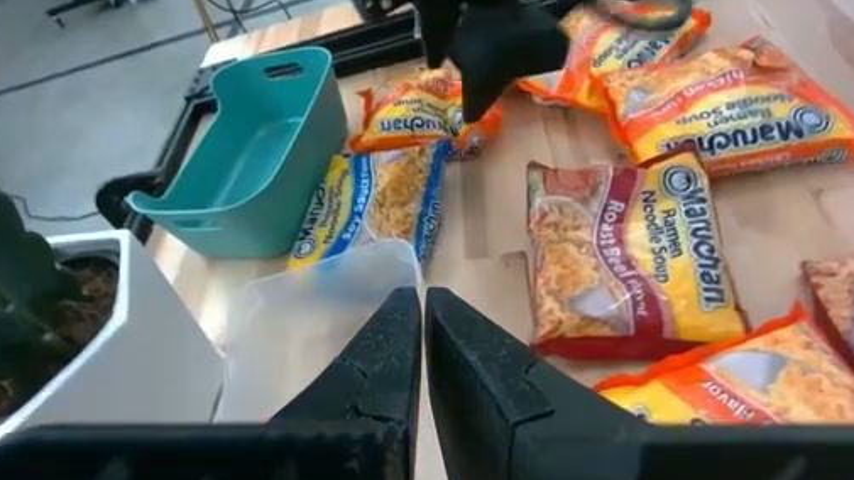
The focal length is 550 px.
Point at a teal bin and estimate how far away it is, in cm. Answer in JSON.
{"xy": [251, 134], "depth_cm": 58.3}
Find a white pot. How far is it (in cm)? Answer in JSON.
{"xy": [120, 384], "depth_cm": 28.1}
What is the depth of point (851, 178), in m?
0.33
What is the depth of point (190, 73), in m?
2.89
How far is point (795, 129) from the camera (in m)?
0.34
